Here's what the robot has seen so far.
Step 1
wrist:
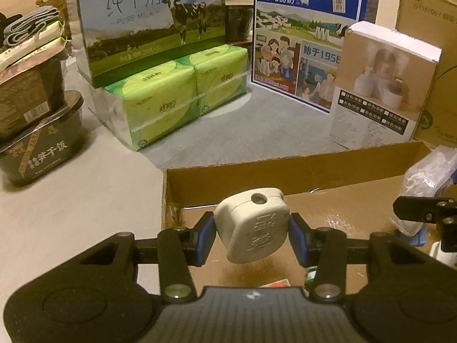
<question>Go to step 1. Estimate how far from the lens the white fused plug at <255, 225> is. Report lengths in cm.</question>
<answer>13.2</answer>
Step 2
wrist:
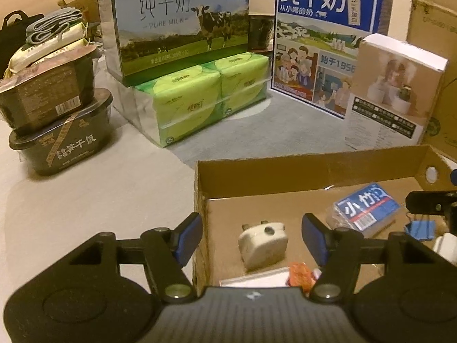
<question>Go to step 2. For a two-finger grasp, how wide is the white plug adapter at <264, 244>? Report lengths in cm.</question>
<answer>4.6</answer>
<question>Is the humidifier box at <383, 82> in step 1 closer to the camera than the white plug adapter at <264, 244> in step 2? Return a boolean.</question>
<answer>False</answer>
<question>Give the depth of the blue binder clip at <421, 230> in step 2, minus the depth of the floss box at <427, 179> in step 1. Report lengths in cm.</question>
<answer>9.9</answer>
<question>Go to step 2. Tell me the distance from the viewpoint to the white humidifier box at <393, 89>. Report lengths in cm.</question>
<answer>31.3</answer>
